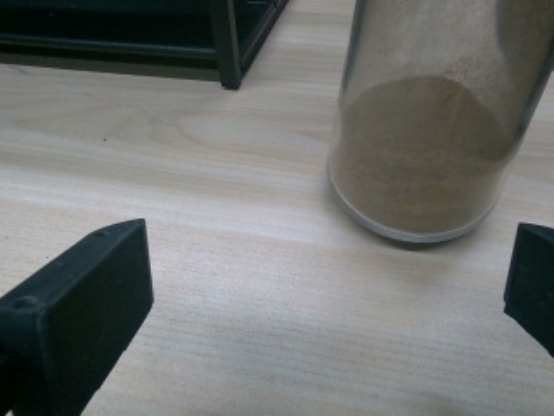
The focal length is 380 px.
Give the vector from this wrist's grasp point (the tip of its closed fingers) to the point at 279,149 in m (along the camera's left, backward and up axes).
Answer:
(0.013, -0.024, 0.027)

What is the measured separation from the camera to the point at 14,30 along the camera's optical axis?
17.8cm

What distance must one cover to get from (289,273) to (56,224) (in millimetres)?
74

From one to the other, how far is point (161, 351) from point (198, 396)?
0.047ft

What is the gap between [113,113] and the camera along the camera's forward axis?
0.512ft

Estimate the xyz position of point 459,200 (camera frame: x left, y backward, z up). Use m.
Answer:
(-0.047, -0.094, 0.002)

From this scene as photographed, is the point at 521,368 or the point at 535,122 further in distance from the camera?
the point at 535,122

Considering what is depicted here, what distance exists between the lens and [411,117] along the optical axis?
0.083 metres

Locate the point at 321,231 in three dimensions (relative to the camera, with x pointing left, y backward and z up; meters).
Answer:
(-0.013, -0.111, -0.007)

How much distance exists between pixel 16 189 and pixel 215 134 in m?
0.069

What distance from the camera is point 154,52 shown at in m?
0.162

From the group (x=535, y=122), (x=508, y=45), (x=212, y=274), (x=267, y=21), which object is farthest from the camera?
(x=267, y=21)

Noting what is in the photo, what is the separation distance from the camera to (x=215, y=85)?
16.6cm

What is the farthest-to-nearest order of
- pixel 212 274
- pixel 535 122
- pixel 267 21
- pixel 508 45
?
pixel 267 21, pixel 535 122, pixel 212 274, pixel 508 45

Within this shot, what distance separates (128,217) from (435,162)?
90 millimetres

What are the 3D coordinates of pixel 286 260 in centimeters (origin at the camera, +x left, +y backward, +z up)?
(-0.3, -10.5, -1.5)

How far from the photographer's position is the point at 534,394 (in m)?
0.079

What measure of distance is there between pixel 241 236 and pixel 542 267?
76 millimetres

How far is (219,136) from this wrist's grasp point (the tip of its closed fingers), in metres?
0.058

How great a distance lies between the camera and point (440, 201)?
94 mm

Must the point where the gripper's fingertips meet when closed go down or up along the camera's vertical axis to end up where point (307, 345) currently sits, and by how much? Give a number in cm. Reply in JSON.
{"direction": "down", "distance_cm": 2.6}

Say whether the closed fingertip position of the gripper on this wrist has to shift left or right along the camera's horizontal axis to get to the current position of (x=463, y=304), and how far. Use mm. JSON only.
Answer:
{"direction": "right", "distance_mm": 34}

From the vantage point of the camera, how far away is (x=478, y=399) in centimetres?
7.9

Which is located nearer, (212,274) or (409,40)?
(409,40)

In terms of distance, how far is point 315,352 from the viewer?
0.088m

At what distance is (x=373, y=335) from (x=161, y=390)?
0.050 meters
